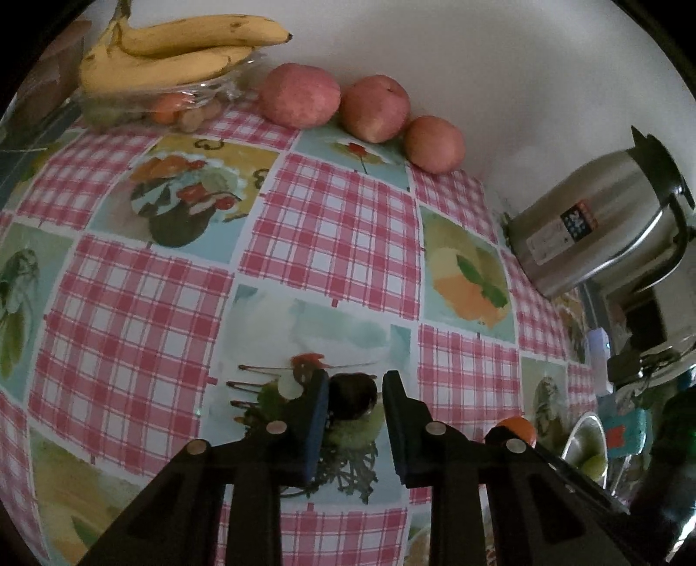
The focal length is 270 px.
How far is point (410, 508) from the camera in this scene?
5.07 inches

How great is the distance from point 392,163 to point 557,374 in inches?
11.98

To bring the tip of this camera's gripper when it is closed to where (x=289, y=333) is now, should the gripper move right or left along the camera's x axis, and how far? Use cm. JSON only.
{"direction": "left", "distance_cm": 3.4}

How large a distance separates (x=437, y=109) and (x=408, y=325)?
269mm

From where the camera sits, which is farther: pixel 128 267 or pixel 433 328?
pixel 433 328

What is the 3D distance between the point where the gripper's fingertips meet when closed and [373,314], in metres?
0.050

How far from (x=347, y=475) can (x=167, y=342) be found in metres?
0.120

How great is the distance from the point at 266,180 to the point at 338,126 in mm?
133

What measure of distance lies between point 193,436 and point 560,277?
38.0 cm

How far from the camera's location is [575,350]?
0.281 metres

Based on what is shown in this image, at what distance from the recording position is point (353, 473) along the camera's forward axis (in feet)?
0.417

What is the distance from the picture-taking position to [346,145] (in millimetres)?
233

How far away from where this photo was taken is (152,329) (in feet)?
0.369

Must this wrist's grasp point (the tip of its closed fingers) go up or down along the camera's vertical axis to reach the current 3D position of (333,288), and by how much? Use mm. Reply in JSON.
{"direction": "up", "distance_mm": 46}

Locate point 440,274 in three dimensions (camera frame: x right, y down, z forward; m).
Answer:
(0.071, -0.026, 0.207)

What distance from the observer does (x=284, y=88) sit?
168mm

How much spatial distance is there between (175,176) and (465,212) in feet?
0.921

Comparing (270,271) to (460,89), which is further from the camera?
(460,89)

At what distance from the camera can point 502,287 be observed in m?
0.241

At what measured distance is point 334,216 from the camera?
185 mm

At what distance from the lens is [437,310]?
0.630 feet

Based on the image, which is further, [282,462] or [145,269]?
[145,269]

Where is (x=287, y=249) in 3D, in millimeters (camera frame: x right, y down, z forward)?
(-41, -36, 161)

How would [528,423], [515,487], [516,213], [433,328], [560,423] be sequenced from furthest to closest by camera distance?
[516,213] > [560,423] > [433,328] > [528,423] > [515,487]

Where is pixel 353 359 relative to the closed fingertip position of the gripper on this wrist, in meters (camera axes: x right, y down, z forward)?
(0.000, -0.004, 0.023)

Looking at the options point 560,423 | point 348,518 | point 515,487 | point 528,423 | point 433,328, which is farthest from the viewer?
point 560,423

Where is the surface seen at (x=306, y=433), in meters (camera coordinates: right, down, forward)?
(-0.014, 0.038, 0.072)
